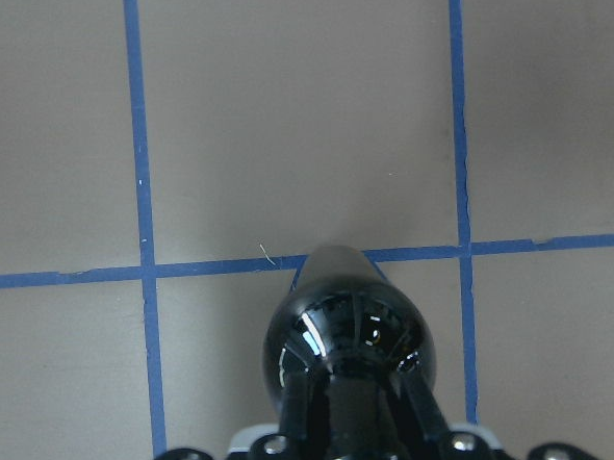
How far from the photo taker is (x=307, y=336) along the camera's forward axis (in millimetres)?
186

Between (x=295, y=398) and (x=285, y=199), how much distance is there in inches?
9.27

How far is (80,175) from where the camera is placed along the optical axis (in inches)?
14.09

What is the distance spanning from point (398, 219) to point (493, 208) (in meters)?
0.076

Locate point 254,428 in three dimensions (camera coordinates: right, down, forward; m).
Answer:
(-0.040, 0.152, 0.369)

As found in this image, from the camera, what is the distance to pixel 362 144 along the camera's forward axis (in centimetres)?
36.7

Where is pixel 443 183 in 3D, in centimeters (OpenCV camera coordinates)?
(10.6, -3.6, 37.1)

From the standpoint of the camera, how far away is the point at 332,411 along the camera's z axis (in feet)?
0.441

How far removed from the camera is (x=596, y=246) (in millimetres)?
378

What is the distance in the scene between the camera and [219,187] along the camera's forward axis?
36.3 cm

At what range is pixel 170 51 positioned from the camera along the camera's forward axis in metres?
0.358

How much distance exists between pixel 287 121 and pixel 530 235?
210mm

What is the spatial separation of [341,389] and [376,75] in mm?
279

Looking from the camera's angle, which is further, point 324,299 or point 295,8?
point 295,8

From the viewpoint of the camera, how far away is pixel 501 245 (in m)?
0.375

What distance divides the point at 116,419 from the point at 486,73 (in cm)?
38.7

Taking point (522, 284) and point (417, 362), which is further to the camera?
point (522, 284)

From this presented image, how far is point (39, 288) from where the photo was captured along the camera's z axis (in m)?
0.359

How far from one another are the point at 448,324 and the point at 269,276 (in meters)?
0.145

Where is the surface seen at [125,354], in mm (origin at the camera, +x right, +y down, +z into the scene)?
(-136, 93, 364)

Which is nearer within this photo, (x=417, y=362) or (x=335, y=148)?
(x=417, y=362)
